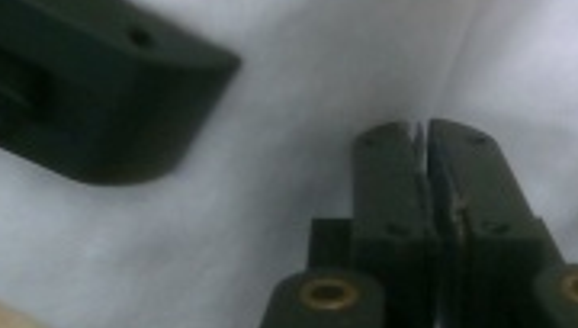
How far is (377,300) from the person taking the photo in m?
0.07

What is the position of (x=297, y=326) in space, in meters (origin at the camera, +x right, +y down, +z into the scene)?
(0.001, 0.015, 0.064)

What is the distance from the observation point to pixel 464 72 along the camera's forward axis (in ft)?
0.44

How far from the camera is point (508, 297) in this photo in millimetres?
72

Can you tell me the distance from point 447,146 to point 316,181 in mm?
20

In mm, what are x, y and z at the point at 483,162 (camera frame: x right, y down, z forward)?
(24, 0, 86)

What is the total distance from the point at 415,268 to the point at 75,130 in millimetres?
41

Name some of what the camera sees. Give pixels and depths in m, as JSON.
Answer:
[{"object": "sock", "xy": [573, 117], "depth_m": 0.124}]

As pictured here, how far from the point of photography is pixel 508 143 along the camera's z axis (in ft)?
0.42

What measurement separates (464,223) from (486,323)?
0.01 metres

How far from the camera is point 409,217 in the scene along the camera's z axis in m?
0.08

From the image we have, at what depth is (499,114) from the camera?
0.428ft

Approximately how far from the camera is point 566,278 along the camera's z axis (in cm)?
6.7

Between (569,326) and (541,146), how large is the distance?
2.82 inches

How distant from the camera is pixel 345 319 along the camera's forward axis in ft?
0.21
